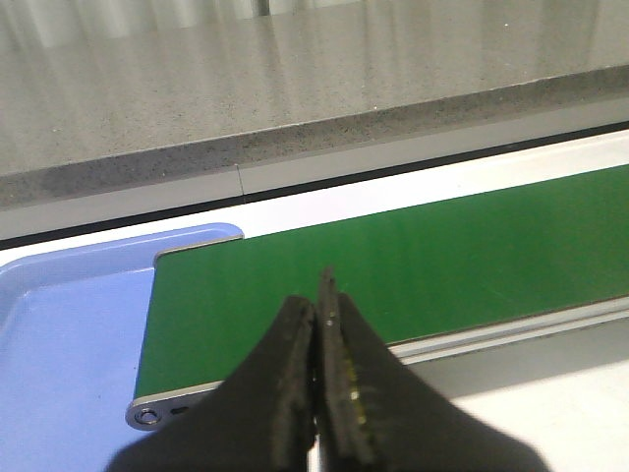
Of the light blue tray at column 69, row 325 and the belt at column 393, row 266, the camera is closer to the belt.
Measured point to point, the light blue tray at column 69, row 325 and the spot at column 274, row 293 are 223 mm apart.
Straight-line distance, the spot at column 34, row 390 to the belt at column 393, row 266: 310 mm.
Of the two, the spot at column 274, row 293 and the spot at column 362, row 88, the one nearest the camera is the spot at column 274, row 293.
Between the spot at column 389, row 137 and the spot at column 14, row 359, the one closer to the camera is the spot at column 14, row 359.
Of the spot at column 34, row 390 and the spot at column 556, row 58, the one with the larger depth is the spot at column 556, row 58.
